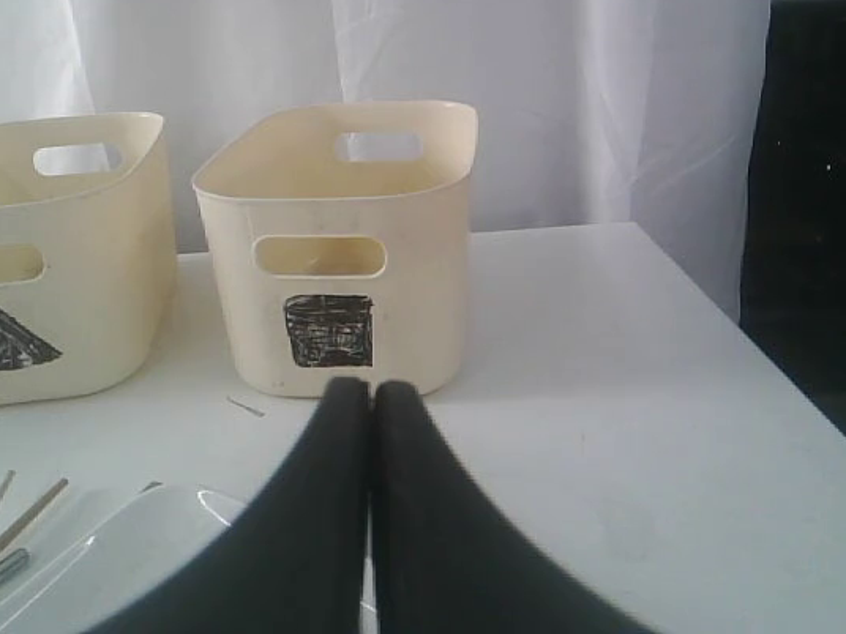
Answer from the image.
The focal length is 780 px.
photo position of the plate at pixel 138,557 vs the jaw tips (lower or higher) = Lower
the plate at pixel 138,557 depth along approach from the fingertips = 0.220 m
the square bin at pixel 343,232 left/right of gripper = Left
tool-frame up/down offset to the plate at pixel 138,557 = Down by 0.229 m
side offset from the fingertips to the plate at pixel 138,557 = Left by 0.117 m
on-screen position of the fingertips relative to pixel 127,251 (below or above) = Below
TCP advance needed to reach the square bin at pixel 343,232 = 0.327 m
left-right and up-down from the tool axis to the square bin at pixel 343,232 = Left by 0.012 m, down by 0.090 m
